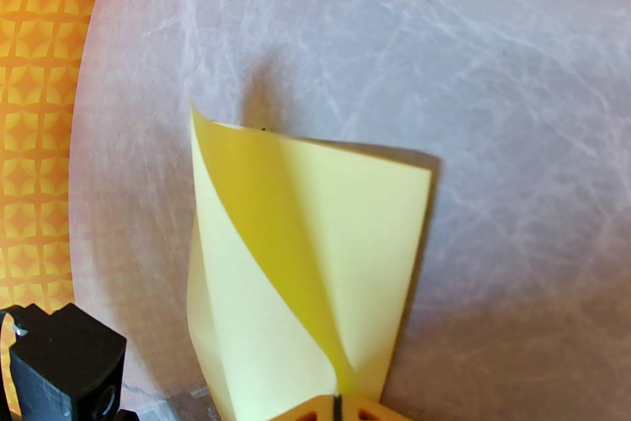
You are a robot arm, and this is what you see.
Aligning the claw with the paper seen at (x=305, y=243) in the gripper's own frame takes 0.01 m left and 0.04 m up.
